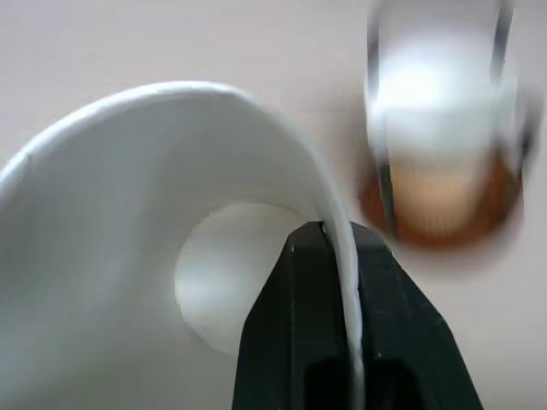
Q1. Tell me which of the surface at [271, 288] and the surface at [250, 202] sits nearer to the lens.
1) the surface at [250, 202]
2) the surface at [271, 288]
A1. 2

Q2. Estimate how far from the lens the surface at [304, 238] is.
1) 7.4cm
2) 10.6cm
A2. 1

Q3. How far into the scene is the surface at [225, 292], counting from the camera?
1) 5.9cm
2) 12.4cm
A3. 2

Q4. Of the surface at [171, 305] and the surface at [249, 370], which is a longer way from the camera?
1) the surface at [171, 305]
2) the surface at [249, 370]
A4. 1

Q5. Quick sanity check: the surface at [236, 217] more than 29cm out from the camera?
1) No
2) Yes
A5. 1

